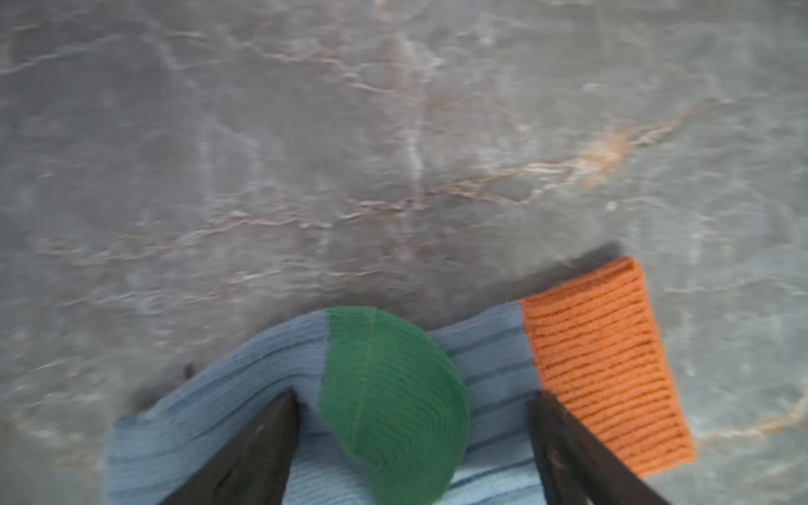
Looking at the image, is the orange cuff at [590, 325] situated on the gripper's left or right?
I'd say right.
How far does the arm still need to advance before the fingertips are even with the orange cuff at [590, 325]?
About 9 mm, forward only.
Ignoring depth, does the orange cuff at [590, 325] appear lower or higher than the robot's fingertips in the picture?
In the picture, the orange cuff at [590, 325] appears higher than the robot's fingertips.
